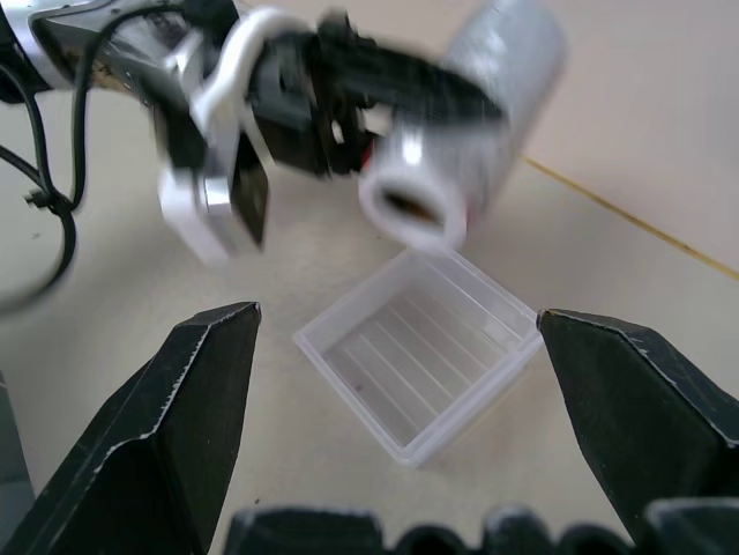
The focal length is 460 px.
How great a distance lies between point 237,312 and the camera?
8.8cm

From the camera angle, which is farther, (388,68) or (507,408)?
(507,408)

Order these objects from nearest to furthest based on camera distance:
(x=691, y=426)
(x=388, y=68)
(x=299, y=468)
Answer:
1. (x=691, y=426)
2. (x=388, y=68)
3. (x=299, y=468)

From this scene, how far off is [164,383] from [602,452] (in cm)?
7.3

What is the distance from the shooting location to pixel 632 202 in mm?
323

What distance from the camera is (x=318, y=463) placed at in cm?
25.3

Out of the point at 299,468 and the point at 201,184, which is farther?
the point at 299,468

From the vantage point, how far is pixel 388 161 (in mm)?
174

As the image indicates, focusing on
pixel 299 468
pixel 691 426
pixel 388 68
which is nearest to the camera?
pixel 691 426

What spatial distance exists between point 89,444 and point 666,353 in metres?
0.083

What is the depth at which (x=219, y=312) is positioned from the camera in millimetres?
87

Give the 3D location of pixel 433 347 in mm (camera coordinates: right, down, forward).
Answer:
(43, 42, 282)

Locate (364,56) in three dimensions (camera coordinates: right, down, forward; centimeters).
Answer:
(0.0, -8.4, 17.2)

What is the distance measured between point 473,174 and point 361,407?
150 millimetres

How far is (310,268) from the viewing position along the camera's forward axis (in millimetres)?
336

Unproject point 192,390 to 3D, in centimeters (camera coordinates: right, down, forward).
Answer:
(-2.5, 1.6, 6.6)

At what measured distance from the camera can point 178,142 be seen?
0.589 ft

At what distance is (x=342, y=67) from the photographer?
0.174m

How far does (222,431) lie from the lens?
77 millimetres

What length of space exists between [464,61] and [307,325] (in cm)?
18.6

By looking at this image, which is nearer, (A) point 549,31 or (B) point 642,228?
(A) point 549,31

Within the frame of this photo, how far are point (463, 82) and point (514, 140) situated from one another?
1.37 inches

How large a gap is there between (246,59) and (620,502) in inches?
7.41
